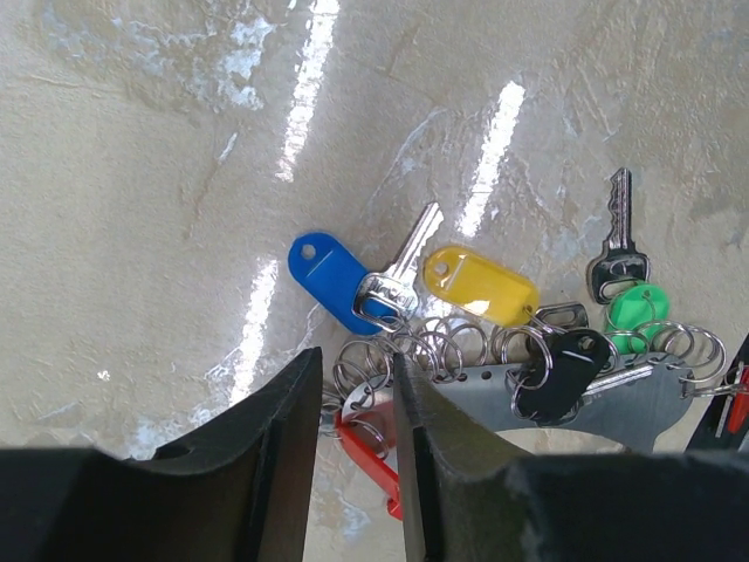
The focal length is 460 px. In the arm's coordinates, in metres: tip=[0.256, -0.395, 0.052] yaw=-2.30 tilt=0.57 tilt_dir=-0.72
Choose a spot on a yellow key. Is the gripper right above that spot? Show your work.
Yellow key: pixel (459, 275)
Spot straight below the gripper: (360, 323)
Error right in the picture ≈ 0.039 m
Error up in the picture ≈ 0.020 m
Picture right, in the arm's axes = (cos(yaw), sin(yaw)) = (cos(-2.30), sin(-2.30)) = (-0.666, -0.746)
Picture up, in the arm's axes = (-sin(yaw), cos(yaw)) = (0.746, -0.666)
Move = error right × picture right + error up × picture up = 0.039 × (-0.666, -0.746) + 0.020 × (0.746, -0.666) = (-0.011, -0.042) m
Goal = tip + move = (0.256, -0.395) + (-0.011, -0.042) = (0.245, -0.437) m
Length of the move = √((-0.011)² + (-0.042)²) = 0.043 m
Lined up (within 0.02 m)? 0.043 ≥ 0.02, so no
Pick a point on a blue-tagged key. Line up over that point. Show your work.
Blue-tagged key: pixel (321, 264)
Spot straight below the gripper: (360, 323)
Error right in the picture ≈ -0.015 m
Error up in the picture ≈ 0.024 m
Picture right, in the arm's axes = (cos(yaw), sin(yaw)) = (cos(-2.30), sin(-2.30)) = (-0.666, -0.746)
Picture up, in the arm's axes = (-sin(yaw), cos(yaw)) = (0.746, -0.666)
Move = error right × picture right + error up × picture up = -0.015 × (-0.666, -0.746) + 0.024 × (0.746, -0.666) = (0.028, -0.005) m
Goal = tip + move = (0.256, -0.395) + (0.028, -0.005) = (0.284, -0.400) m
Length of the move = √(0.028² + (-0.005)²) = 0.028 m
Lined up already (within 0.02 m)? 0.028 ≥ 0.02, so no
